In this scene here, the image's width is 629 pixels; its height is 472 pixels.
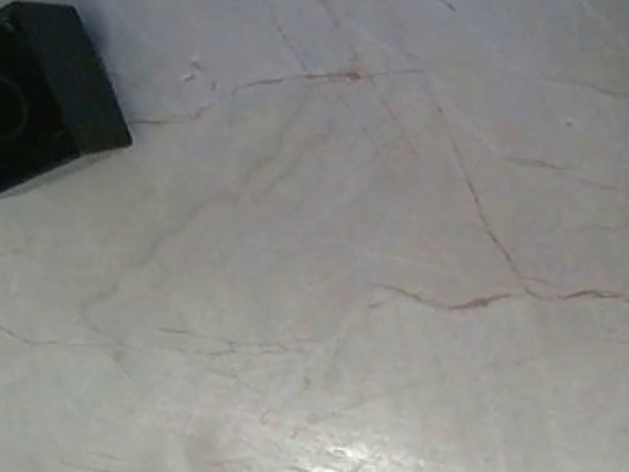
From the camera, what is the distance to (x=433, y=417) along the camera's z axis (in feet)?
0.625

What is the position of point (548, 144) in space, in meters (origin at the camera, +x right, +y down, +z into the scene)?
(0.047, -0.018, 0.171)

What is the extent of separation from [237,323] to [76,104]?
0.191ft

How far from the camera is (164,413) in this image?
212 mm

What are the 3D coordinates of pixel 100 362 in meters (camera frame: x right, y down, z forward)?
(-0.052, 0.031, 0.215)

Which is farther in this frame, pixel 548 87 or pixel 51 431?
pixel 51 431

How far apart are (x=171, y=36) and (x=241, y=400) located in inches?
3.27

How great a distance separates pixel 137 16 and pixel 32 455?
0.376ft

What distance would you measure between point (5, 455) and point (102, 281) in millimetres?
59

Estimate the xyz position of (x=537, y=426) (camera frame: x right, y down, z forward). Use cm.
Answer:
(4.9, 4.2, 18.3)

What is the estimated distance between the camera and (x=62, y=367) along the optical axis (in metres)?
0.219

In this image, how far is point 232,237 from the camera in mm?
197

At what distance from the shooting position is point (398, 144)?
0.181 m

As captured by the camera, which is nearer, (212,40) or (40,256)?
(212,40)

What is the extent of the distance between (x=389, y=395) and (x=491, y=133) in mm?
62

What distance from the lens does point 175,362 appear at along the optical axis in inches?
8.22

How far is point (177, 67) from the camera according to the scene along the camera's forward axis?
19.4cm

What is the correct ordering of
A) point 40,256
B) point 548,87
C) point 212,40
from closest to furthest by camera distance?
point 548,87
point 212,40
point 40,256

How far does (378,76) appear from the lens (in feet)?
0.590

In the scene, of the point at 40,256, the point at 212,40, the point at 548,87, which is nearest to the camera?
the point at 548,87

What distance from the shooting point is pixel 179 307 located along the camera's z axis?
20.5 cm
